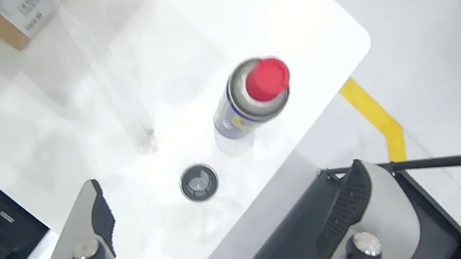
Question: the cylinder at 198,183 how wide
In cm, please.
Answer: 5.5 cm wide.

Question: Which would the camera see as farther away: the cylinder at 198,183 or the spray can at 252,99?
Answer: That would be the cylinder.

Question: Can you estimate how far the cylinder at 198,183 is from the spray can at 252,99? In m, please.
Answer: Best guess: 0.182 m.

